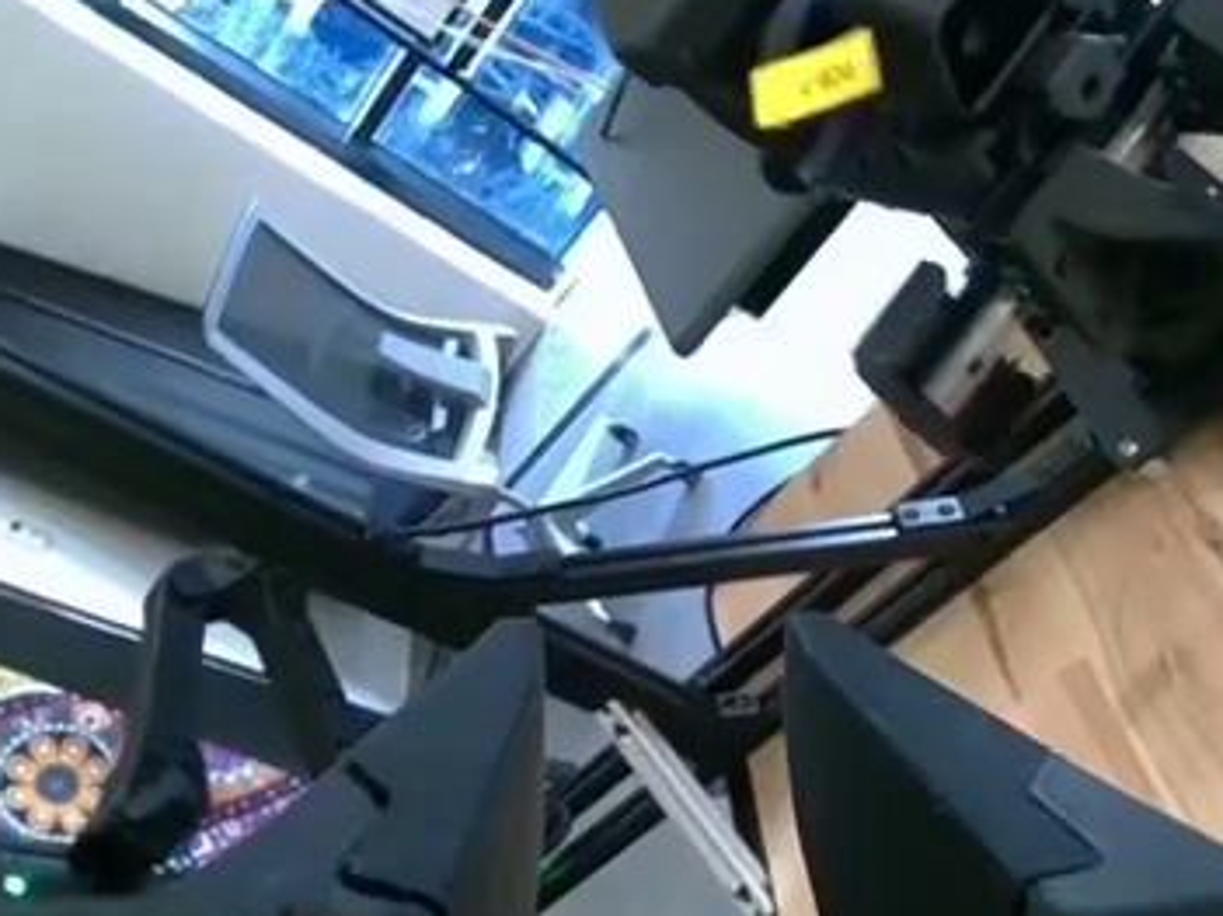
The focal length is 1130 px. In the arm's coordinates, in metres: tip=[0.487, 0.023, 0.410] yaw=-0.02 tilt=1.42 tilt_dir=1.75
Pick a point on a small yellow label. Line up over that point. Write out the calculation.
Small yellow label: pixel (817, 81)
Spot straight below the gripper: right of the picture
Offset right in the picture ≈ 0.024 m (measured in the arm's xy plane; from this camera angle, the point appears left of the landing spot)
Offset up in the picture ≈ 0.251 m
Picture right, in the arm's axes = (cos(yaw), sin(yaw)) = (cos(-0.02), sin(-0.02)) = (1.000, -0.020)
Picture up, in the arm's axes = (-sin(yaw), cos(yaw)) = (0.020, 1.000)
Move = offset right * picture right + offset up * picture up = 0.024 * (1.000, -0.020) + 0.251 * (0.020, 1.000) = (0.029, 0.251) m
Goal = tip + move = (0.487, 0.023) + (0.029, 0.251) = (0.516, 0.274) m
Length of the move = sqrt(0.029^2 + 0.251^2) = 0.253 m
Already lined up (within 0.02 m)? 0.253 >= 0.02, so no
